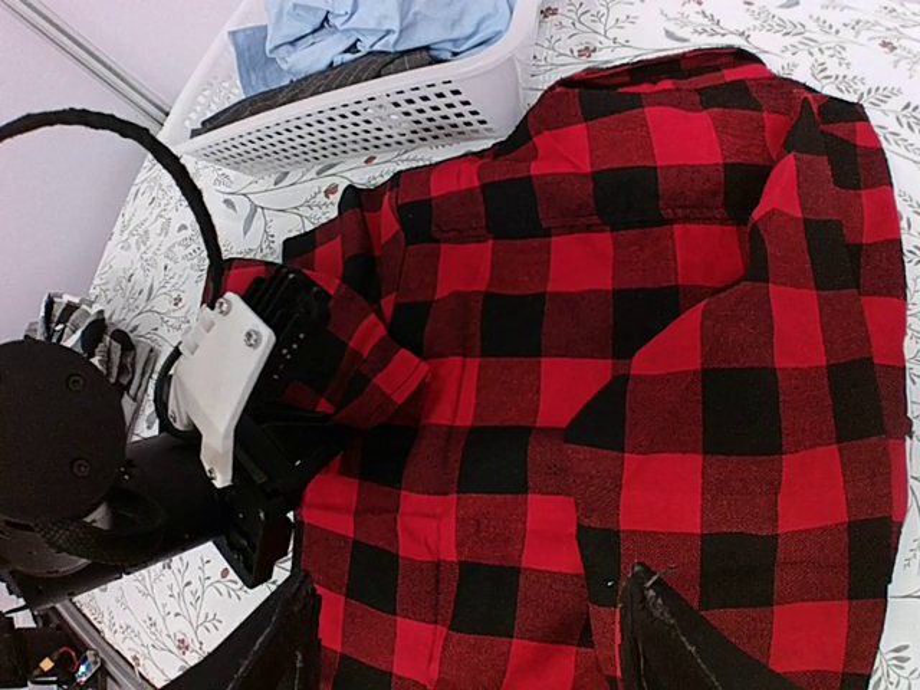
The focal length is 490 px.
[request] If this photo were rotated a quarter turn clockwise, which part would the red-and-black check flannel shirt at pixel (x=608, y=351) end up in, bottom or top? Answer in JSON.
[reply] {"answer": "bottom"}
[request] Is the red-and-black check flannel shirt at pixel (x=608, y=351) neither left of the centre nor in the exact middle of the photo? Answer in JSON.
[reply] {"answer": "yes"}
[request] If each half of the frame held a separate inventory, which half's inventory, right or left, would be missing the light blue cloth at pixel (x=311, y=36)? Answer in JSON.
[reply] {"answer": "right"}
